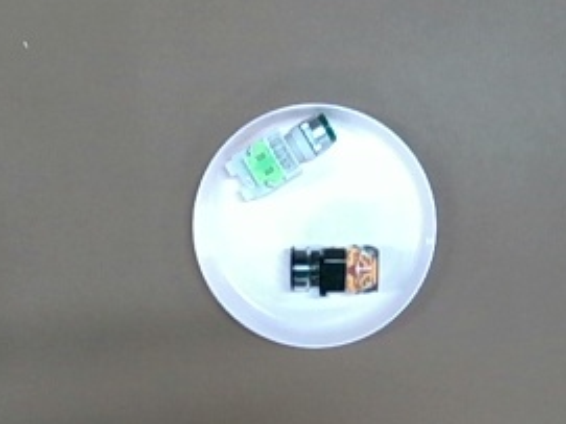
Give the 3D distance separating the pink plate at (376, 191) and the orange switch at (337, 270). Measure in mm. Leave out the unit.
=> 68
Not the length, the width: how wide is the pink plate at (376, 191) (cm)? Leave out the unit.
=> 18.5
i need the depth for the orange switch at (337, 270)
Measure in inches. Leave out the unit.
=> 24.7
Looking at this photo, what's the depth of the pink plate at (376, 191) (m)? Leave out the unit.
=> 0.625
